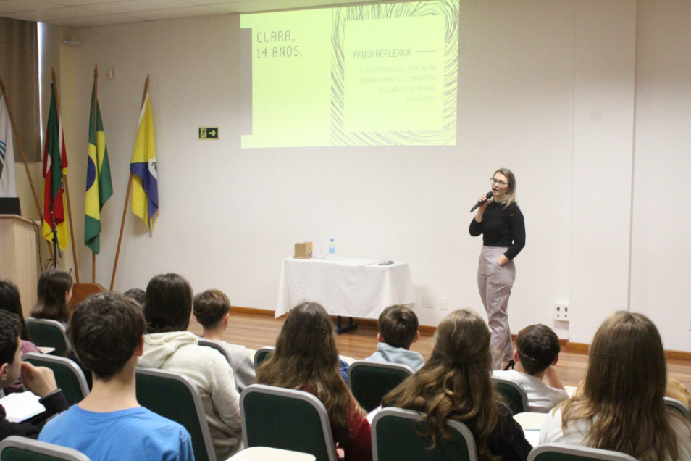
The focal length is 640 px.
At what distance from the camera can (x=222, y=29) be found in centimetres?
673

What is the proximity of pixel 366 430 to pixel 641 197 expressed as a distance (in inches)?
161

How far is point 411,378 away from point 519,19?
14.7 feet

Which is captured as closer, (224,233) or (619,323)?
(619,323)

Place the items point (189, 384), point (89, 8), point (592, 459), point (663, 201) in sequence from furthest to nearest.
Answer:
point (89, 8) > point (663, 201) > point (189, 384) > point (592, 459)

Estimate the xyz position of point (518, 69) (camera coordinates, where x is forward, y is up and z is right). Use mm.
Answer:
(5566, 1409, 1510)

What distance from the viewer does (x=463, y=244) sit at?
5.86 meters

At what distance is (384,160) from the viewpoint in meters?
6.13

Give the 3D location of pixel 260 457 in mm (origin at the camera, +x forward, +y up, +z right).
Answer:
(1565, -558, -209)

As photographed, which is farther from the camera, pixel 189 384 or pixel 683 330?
pixel 683 330

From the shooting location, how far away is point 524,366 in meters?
2.61

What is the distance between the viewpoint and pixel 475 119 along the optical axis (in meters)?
5.75

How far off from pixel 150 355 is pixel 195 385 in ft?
0.78

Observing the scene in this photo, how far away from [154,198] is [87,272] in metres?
1.46

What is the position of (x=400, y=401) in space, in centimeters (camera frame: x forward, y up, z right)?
(183, -49, 16)

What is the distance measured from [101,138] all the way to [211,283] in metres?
2.10

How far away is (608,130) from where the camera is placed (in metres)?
5.21

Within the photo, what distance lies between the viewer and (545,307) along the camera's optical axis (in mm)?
5602

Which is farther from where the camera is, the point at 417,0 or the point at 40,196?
the point at 40,196

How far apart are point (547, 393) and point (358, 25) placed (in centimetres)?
445

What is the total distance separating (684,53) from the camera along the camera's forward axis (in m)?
5.05

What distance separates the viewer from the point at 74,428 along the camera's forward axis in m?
1.38

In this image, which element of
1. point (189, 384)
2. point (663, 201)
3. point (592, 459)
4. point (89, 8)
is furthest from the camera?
point (89, 8)
